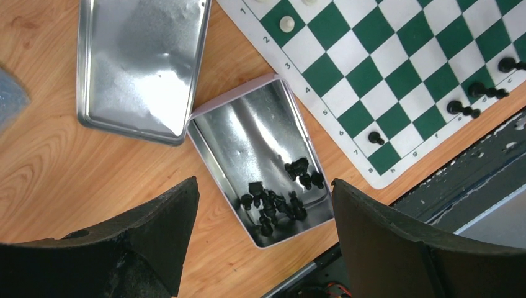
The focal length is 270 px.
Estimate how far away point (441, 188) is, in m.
0.401
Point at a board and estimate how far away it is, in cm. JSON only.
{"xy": [377, 59], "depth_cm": 31.6}
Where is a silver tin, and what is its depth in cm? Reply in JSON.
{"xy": [141, 35], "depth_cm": 28.0}
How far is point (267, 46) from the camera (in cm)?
29.7
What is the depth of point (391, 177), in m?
0.381
